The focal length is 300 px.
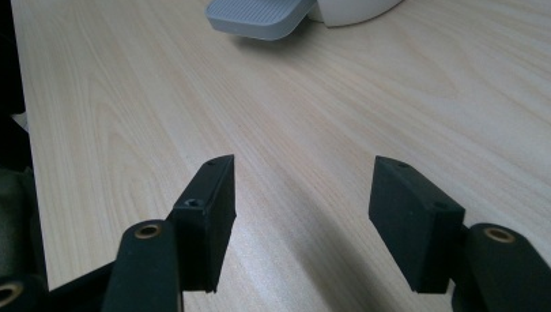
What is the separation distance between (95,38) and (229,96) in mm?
192

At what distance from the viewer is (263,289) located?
5.14 inches

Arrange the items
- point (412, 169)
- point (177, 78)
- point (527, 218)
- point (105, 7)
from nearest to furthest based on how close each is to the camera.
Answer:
point (412, 169) → point (527, 218) → point (177, 78) → point (105, 7)

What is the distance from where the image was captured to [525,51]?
14.1 centimetres

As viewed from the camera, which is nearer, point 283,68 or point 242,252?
point 242,252

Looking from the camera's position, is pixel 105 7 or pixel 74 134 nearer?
pixel 74 134

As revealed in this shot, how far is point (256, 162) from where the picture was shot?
16.2 centimetres

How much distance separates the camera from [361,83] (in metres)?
0.16

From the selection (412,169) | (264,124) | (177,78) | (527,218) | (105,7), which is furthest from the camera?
(105,7)

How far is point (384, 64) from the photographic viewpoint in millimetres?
164

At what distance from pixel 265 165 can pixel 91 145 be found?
0.468ft

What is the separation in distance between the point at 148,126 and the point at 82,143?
0.06m

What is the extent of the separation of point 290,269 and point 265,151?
63 millimetres

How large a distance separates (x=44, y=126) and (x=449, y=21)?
310 mm

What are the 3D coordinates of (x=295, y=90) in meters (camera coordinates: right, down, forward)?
(0.012, -0.039, 0.177)

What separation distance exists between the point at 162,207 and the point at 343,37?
0.15 meters

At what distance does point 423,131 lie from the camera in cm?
14.0

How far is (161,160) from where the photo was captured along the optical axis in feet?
0.61

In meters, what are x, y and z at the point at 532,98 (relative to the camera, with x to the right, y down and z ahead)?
(0.114, -0.025, 0.130)

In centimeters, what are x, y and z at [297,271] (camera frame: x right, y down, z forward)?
(1.0, 5.1, 12.9)

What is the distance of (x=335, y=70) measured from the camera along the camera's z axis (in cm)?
17.3

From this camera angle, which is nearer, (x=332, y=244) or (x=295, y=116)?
(x=332, y=244)

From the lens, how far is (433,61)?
0.15 m
